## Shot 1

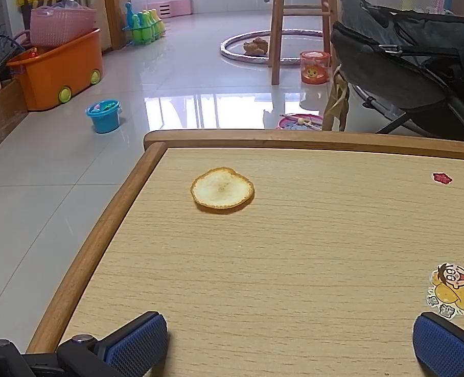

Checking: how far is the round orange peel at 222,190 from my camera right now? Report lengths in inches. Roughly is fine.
About 10in

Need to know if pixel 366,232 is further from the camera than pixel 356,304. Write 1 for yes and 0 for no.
1

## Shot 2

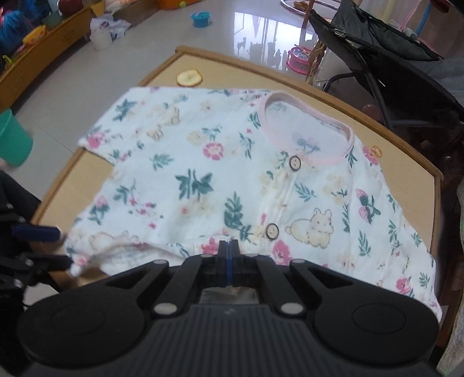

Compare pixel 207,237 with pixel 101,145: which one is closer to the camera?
Pixel 207,237

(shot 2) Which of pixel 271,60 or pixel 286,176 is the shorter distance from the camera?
Pixel 286,176

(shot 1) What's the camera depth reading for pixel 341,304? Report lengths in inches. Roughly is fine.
About 7in

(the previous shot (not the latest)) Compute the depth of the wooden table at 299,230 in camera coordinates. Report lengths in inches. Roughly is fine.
About 8in

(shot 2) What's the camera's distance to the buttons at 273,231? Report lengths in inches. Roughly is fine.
About 8in

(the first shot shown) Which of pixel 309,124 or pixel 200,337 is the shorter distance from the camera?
Pixel 200,337

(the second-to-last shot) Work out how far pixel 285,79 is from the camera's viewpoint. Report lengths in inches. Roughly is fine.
About 72in

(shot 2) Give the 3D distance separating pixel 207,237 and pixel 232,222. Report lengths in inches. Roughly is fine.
About 1in

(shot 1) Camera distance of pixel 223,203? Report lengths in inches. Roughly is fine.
About 9in

